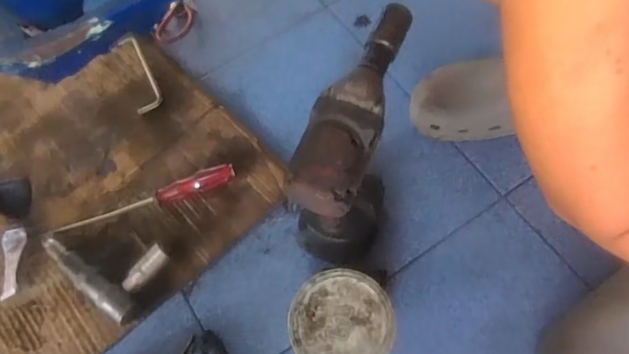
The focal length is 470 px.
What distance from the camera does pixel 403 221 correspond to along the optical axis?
1.969 ft

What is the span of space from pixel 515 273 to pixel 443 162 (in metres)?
0.167

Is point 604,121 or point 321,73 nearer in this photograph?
point 604,121

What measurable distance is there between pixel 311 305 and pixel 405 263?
0.157m

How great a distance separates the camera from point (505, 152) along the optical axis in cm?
63.7

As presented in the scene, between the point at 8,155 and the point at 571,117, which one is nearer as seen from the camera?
the point at 571,117

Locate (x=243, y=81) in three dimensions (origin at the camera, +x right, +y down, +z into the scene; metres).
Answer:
(-0.107, -0.143, 0.713)

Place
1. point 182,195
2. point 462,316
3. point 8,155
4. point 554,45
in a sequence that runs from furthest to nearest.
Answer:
1. point 8,155
2. point 182,195
3. point 462,316
4. point 554,45

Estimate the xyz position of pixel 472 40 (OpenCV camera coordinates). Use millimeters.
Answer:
(227, -196, 684)

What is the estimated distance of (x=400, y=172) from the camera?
63.3 cm

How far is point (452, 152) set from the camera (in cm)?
64.5

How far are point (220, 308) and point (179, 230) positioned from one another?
10.9cm

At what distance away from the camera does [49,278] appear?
598 millimetres

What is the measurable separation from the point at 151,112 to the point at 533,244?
54.5cm

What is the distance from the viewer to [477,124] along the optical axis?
615 mm

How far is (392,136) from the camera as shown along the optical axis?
656mm

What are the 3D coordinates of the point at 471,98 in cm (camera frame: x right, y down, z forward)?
(20.0, -10.0, 60.6)

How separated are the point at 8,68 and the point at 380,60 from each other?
11.48 inches

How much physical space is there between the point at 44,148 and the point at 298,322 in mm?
468

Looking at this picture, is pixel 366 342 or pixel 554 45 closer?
pixel 554 45

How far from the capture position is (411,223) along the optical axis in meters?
0.599

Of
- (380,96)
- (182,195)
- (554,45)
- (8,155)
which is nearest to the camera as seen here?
(554,45)

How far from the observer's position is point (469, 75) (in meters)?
0.630
